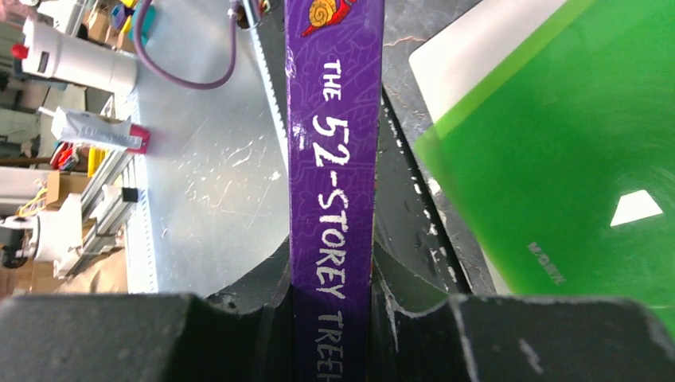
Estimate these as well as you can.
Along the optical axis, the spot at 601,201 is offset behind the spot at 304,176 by 10 cm.
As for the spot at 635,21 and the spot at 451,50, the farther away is the spot at 451,50.
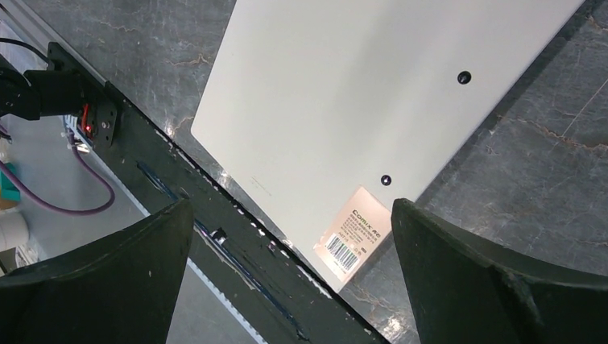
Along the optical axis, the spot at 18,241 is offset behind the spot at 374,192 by 48 cm.
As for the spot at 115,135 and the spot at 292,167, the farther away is the spot at 115,135.
